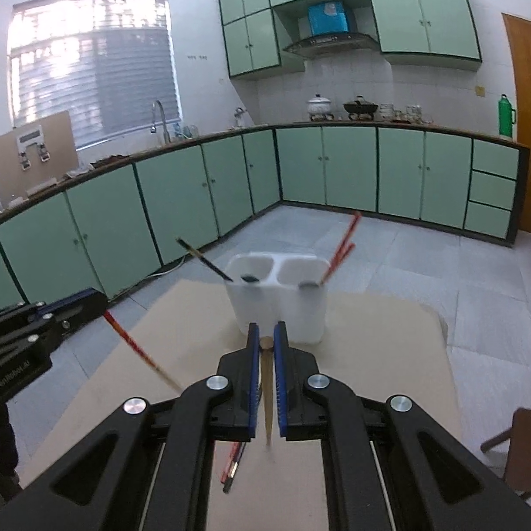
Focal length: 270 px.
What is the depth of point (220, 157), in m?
1.78
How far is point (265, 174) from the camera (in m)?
2.25
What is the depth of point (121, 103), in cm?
154.5
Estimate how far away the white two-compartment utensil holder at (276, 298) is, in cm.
38.6
